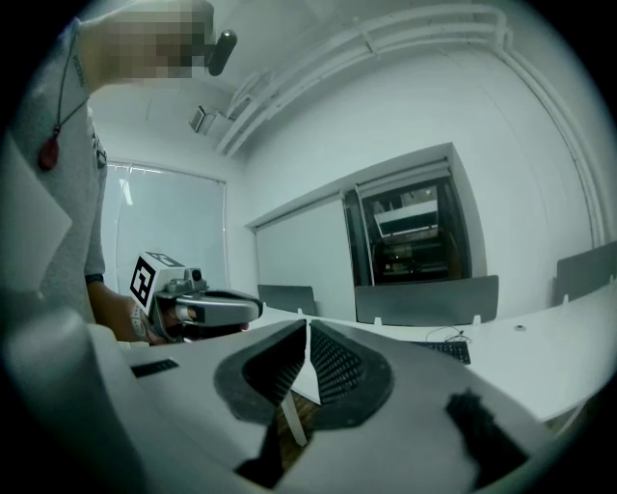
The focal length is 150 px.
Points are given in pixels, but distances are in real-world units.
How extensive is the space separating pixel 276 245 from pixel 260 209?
1.472 feet

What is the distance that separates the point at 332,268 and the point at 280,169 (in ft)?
3.762

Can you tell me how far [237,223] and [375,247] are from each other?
163.1 centimetres

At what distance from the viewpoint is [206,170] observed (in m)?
1.478

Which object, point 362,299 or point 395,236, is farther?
point 395,236

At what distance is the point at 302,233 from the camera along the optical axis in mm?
1401

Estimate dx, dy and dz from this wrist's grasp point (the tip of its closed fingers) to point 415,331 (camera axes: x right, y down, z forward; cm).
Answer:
(57.1, 39.9, 50.7)

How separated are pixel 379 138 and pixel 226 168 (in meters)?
1.880

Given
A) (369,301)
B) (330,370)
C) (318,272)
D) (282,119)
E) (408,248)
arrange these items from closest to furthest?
(330,370), (369,301), (408,248), (318,272), (282,119)

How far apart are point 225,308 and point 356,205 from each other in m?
1.187

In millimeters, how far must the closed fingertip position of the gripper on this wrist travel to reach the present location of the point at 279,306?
1365

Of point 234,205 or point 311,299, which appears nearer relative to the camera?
point 311,299

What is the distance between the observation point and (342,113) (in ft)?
3.218

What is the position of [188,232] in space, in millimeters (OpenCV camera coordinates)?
(-1329, -165, 1302)

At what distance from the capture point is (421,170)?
2.652ft

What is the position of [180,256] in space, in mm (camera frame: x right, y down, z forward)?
(-1352, 94, 1214)

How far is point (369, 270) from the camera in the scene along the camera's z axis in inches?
41.80

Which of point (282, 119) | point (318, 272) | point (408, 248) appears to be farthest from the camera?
point (282, 119)

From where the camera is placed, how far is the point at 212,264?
57.77 inches

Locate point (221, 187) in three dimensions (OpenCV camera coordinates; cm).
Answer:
(-116.4, -77.5, 164.0)

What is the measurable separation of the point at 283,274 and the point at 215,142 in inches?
80.84

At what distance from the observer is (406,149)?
717 mm

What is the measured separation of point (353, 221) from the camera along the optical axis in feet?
3.834

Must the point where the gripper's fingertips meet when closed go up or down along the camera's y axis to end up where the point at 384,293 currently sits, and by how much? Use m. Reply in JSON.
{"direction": "down", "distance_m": 0.216}

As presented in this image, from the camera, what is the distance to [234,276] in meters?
1.619

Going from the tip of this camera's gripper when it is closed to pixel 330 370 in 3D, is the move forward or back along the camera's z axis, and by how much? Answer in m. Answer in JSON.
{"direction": "back", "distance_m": 0.030}

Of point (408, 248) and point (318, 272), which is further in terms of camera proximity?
point (318, 272)
